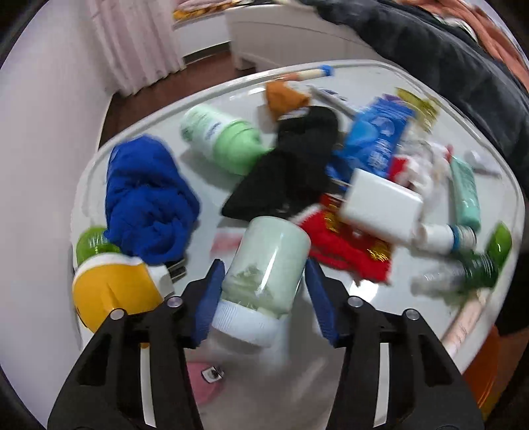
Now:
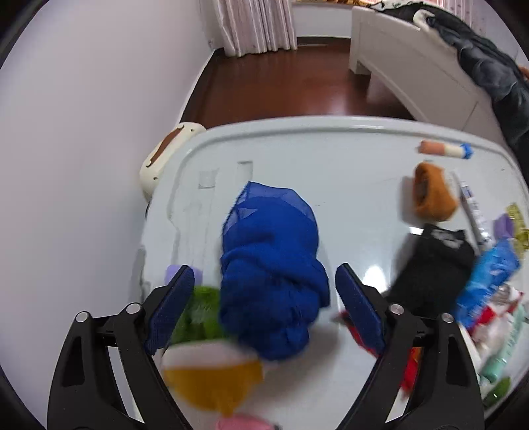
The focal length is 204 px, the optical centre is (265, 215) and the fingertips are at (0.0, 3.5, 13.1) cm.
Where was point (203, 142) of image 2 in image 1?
[102, 153]
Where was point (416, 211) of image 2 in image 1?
[271, 119]
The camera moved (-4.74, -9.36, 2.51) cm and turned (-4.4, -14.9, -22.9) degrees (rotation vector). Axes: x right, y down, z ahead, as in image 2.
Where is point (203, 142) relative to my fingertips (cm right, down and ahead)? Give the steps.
Same point in image 1: (102, 153)
Lens distortion: too large to triangulate
Depth by eye: about 23.2 cm
Right of the camera: about -7.7 cm
Down from the camera: about -9.0 cm
Offset = (right, down, depth) - fingertips = (-7.7, -9.0, 23.2) - (0.0, 3.5, 13.1) = (-7.7, -12.5, 10.1) cm
Would closing now pinch that exact spot? no
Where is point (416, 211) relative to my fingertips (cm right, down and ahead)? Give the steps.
Same point in image 1: (271, 119)
Lens distortion: too large to triangulate
Depth by eye: about 15.2 cm
Right of the camera: about 14.1 cm
Down from the camera: about -0.3 cm
Offset = (right, down, depth) - fingertips = (14.1, -0.3, 15.2) - (0.0, 3.5, 13.1) = (14.1, -3.8, 2.1) cm
Would closing now pinch that exact spot? no
